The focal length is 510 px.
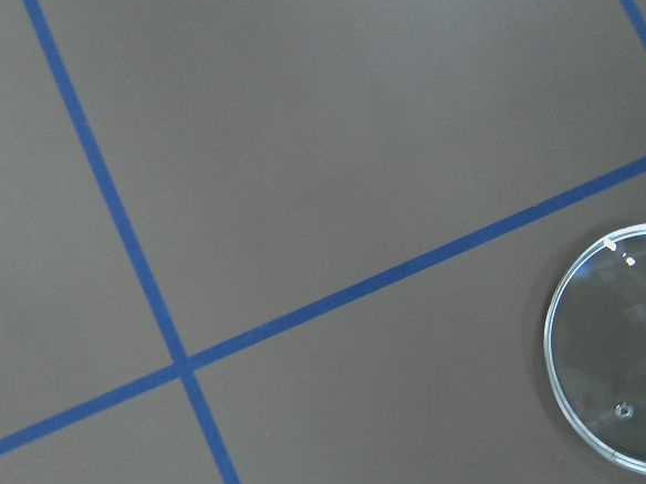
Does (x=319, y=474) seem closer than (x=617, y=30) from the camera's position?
Yes

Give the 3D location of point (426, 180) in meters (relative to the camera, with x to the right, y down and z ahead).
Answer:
(0.073, -0.043, 0.365)

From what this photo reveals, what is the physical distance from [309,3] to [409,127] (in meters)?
0.117

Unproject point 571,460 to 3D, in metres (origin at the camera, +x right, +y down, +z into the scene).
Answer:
(0.169, 0.149, 0.347)

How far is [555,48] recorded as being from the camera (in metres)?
0.379

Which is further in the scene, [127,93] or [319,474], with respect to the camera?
[127,93]

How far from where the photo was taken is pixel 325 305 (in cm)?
35.4

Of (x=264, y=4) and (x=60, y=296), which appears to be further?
(x=264, y=4)

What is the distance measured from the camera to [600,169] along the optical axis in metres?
0.370

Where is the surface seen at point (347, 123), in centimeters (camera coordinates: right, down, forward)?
(1.8, -8.5, 36.8)

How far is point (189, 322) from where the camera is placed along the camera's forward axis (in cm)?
34.9

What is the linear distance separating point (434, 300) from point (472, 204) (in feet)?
0.239

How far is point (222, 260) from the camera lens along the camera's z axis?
35.4 centimetres

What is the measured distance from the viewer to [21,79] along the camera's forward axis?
1.195 feet

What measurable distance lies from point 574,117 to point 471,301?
0.153m

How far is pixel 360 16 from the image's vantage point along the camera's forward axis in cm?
37.7

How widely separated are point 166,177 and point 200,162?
0.085ft

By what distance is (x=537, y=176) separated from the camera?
0.368 metres

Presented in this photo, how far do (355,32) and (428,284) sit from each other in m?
0.189

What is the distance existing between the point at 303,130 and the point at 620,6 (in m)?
0.254

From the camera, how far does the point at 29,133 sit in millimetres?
360
